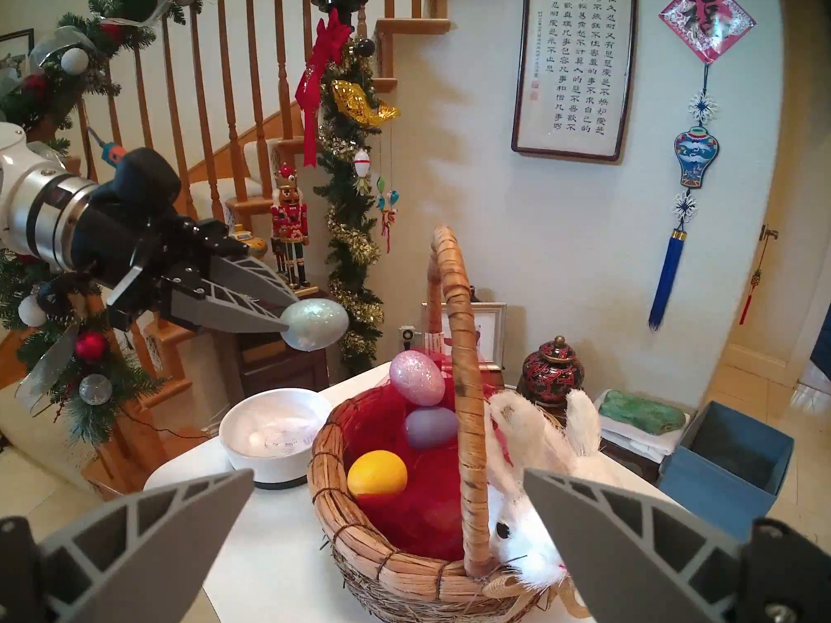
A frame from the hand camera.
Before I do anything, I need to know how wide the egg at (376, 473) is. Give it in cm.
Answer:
4.4
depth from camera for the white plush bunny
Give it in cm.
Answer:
20.6
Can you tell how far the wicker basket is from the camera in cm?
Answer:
22.8
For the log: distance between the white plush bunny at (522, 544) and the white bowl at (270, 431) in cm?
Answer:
38.6
